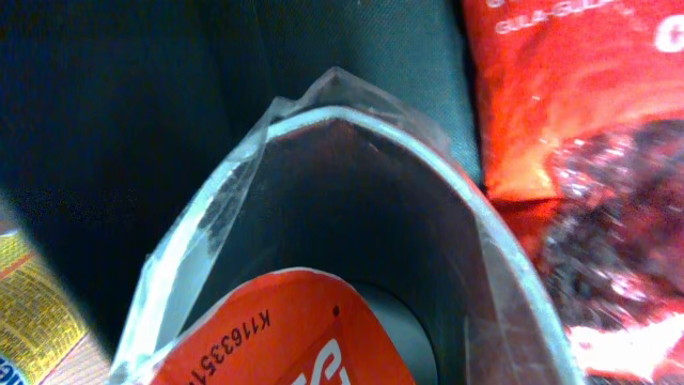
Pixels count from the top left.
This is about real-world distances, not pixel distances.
I want to know how far the spot at pixel (327, 34) is from the spot at pixel (36, 316). Use a full sentence. The Euclidean distance from the spot at pixel (327, 34) to the spot at pixel (36, 316) measures 14.7 cm.
From this vantage point, how far off is the spot at pixel (278, 39)? Use a full sentence. Looking through the camera, the spot at pixel (278, 39) is about 10.9 cm away.
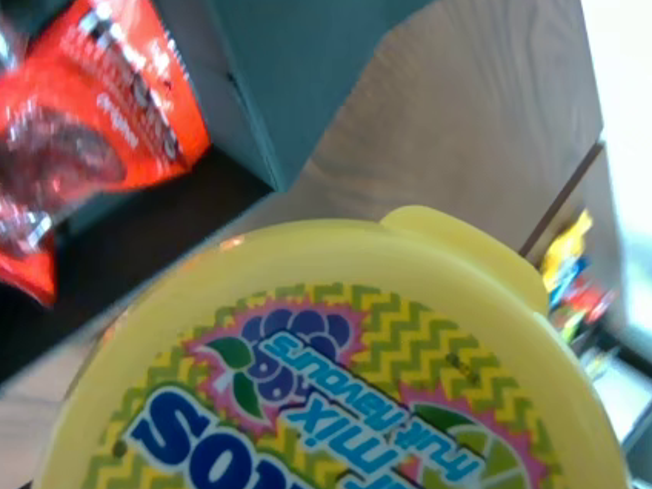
I want to know how far the spot at pixel (551, 257) is from the spot at pixel (325, 329). Use a full sentence. The Euclidean distance from the spot at pixel (551, 257) to the spot at pixel (325, 329) measures 93.2 cm.
From this vantage point, how far off is the spot at pixel (299, 306)? Use a full sentence. Looking through the camera, the spot at pixel (299, 306) is about 6.8 cm away.
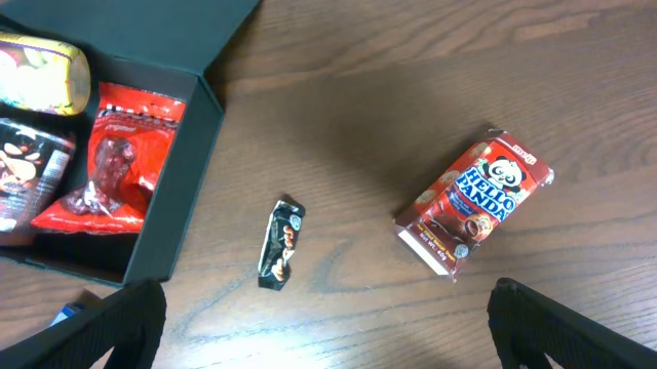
I want to know how far the spot at pixel (196, 258) is from the spot at pixel (392, 200). Use a full sentence. The Euclidean distance from the spot at pixel (196, 258) to the spot at pixel (392, 200) measures 20.5 cm.
From this vantage point, how far off is the spot at pixel (163, 132)? Use a full sentence. Looking through the camera, the spot at pixel (163, 132) is about 31.3 cm away.
